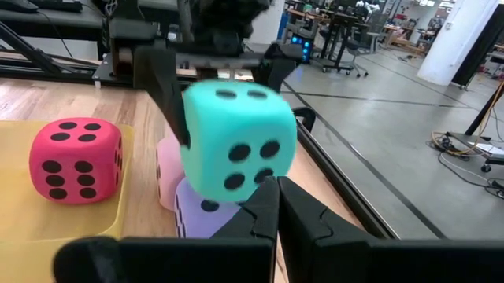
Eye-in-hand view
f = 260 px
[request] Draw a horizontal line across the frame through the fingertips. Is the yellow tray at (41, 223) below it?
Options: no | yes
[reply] yes
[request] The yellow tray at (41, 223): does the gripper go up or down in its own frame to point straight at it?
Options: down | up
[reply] down
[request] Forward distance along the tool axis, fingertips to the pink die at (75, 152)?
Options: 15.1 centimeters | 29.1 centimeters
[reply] 15.1 centimeters
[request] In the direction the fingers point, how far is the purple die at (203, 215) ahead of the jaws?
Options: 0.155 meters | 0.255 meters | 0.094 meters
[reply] 0.094 meters
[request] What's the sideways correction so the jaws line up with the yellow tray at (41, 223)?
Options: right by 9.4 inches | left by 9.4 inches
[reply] left by 9.4 inches
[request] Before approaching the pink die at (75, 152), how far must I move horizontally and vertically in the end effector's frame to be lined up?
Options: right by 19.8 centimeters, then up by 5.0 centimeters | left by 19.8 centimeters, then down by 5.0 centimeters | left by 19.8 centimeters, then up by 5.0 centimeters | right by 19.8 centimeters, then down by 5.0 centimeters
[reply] left by 19.8 centimeters, then down by 5.0 centimeters
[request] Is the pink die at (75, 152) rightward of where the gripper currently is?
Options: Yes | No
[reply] No
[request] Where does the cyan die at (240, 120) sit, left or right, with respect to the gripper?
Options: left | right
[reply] left
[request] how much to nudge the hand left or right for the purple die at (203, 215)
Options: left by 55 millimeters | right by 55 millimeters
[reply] left by 55 millimeters
